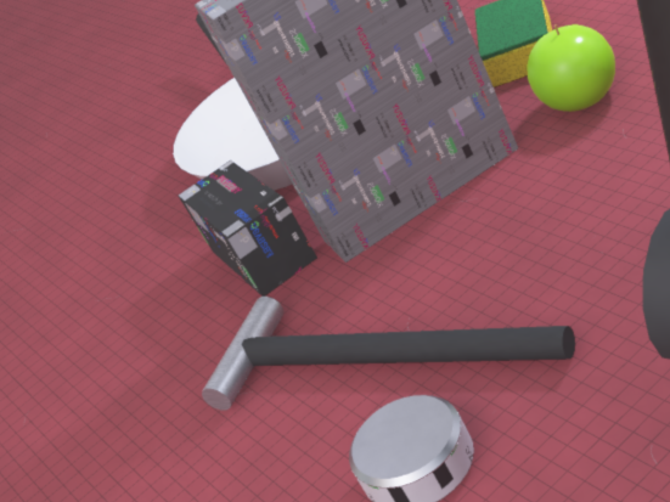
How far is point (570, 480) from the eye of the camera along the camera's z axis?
2.681 feet

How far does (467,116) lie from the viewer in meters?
1.118

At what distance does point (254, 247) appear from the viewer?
3.672 ft

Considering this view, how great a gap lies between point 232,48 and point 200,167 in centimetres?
36.6

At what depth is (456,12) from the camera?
107.2cm

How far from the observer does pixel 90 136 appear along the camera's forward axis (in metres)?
1.600

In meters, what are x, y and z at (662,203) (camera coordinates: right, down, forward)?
(0.267, -0.039, 1.002)

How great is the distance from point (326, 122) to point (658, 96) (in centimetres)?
46.8

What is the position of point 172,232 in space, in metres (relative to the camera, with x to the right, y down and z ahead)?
(-0.172, -0.019, 1.312)

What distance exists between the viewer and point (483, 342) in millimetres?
926

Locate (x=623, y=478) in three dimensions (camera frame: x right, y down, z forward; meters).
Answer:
(0.188, 0.149, 0.800)

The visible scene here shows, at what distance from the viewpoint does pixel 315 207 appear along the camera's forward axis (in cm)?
109.3

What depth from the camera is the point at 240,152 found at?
1.380 metres

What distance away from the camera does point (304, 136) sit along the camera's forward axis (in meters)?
1.062

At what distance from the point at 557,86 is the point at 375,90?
17.6 cm
